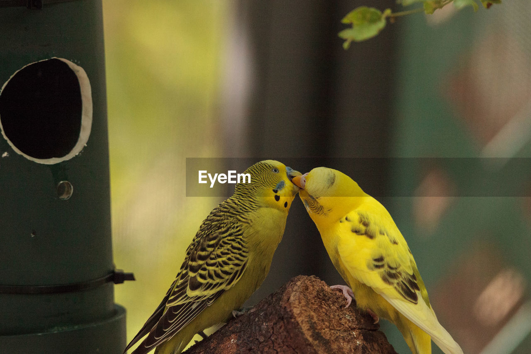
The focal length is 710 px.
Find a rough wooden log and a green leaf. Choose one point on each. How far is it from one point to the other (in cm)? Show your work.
Rough wooden log: pixel (299, 325), depth ≈ 37.0 cm
Green leaf: pixel (362, 24), depth ≈ 28.9 cm
Gap across the image ≈ 14.1 cm
Depth gap = 37.0 - 28.9 = 8.1 cm
Distance = sqrt(gap across the image^2 + depth gap^2) = sqrt(14.1^2 + 8.1^2) = 16.3 cm
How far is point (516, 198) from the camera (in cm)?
50.8
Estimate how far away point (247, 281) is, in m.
0.40
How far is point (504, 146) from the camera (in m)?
0.51
